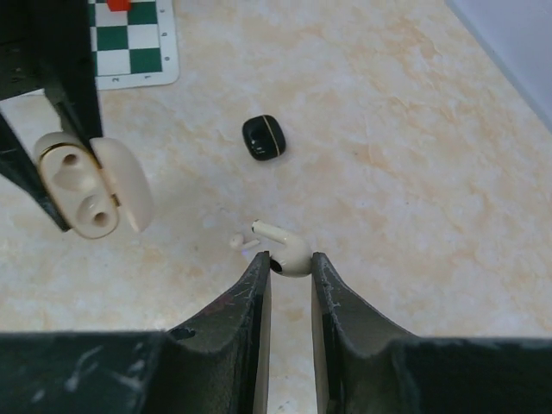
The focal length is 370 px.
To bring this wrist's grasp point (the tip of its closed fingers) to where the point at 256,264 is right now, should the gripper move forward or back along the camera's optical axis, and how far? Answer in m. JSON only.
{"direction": "back", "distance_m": 0.022}

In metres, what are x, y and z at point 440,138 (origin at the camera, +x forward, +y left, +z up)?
(0.466, -0.212, 0.089)

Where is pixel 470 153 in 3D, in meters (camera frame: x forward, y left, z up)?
(0.462, -0.251, 0.068)

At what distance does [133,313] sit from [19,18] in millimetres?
286

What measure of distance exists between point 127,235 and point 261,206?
0.14 metres

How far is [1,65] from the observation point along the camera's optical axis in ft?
0.61

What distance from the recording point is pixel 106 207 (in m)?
0.19

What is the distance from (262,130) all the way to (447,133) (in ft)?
0.79

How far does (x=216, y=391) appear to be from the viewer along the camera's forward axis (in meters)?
0.05

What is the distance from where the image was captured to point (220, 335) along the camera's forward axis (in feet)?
0.24

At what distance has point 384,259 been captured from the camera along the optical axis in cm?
41.2

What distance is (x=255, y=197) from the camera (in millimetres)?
425

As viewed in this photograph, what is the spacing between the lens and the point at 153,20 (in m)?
0.49

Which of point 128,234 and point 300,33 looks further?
point 300,33

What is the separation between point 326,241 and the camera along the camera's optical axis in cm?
41.5

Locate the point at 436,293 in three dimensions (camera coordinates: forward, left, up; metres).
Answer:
(0.403, -0.180, -0.097)

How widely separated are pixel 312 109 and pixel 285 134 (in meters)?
0.05

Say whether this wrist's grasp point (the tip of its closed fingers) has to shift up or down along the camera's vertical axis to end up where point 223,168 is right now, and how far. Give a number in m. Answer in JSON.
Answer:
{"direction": "up", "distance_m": 0.066}

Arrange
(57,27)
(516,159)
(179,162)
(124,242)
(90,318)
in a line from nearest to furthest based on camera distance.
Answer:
(57,27), (90,318), (124,242), (179,162), (516,159)

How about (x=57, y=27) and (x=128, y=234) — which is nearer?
(x=57, y=27)

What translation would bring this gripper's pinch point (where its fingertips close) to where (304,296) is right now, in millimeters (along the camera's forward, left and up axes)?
(246, -23, -73)

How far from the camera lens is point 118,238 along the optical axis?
40.3 cm

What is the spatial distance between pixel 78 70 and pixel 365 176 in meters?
0.33

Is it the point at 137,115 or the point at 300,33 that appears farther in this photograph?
the point at 300,33

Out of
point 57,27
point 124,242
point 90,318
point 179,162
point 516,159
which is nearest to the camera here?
point 57,27

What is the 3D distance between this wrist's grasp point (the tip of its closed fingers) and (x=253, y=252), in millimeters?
260

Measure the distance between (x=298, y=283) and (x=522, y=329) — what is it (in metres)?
0.26
